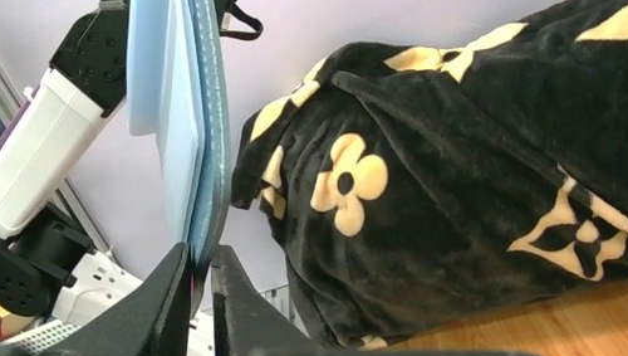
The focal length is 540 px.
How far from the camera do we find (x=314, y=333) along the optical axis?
2.296 ft

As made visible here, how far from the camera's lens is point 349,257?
0.630 meters

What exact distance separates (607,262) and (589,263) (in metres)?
0.018

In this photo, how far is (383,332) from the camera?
675 millimetres

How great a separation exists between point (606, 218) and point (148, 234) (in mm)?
586

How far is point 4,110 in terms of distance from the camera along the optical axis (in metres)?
0.692

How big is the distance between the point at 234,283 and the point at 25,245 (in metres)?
0.437

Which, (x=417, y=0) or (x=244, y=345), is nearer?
(x=244, y=345)

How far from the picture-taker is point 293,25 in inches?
27.41

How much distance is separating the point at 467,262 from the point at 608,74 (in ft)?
0.728

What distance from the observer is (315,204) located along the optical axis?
0.637 meters

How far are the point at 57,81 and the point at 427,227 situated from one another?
39.2cm

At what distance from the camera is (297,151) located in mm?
658

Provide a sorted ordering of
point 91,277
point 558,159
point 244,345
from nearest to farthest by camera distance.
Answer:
point 244,345
point 91,277
point 558,159

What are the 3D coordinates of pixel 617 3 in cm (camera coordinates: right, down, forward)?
(30.4, -17.8, 60.8)

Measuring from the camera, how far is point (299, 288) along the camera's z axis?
0.709m

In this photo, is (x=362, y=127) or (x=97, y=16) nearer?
(x=97, y=16)

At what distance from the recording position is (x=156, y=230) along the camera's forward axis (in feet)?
2.645

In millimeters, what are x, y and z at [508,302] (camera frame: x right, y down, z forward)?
(211, 138, 638)

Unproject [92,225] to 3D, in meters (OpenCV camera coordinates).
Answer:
(-0.337, 0.072, 0.780)

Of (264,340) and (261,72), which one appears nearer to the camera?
(264,340)

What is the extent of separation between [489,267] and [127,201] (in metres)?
0.498

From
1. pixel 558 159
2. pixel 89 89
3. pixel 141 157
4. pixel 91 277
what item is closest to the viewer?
pixel 89 89
